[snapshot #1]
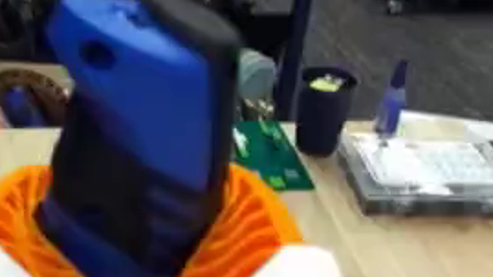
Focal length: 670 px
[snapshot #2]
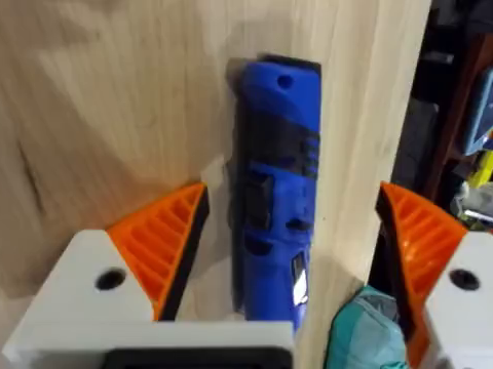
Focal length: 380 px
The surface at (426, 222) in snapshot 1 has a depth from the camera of 839mm.
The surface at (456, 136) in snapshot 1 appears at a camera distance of 1013mm.
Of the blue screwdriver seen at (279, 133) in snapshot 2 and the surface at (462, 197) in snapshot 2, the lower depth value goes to the blue screwdriver seen at (279, 133) in snapshot 2.
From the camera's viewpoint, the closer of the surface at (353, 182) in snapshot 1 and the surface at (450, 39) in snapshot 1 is the surface at (353, 182) in snapshot 1.
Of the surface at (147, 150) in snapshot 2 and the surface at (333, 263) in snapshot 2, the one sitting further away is the surface at (333, 263) in snapshot 2.
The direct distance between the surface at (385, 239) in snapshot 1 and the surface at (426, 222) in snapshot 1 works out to 67mm.
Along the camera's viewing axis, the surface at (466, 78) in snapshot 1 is 3460mm out.
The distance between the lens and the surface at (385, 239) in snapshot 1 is 799mm.
